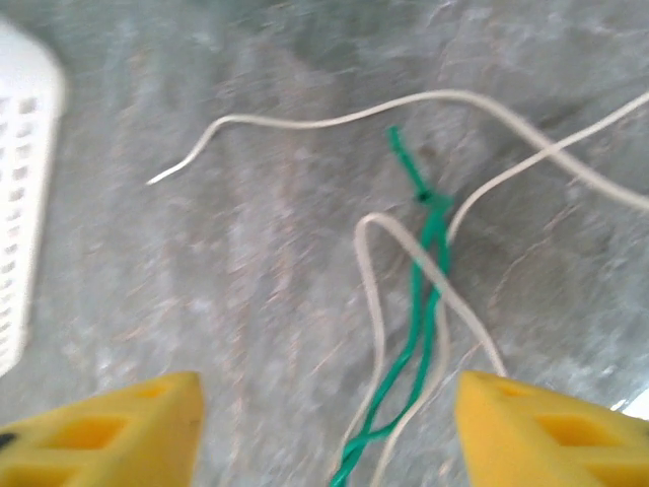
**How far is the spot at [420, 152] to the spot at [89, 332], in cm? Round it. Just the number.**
20

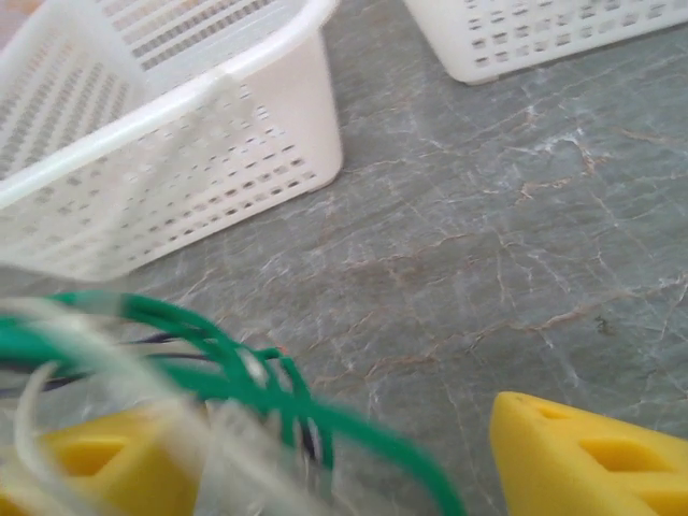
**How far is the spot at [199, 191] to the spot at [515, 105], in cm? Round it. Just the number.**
18

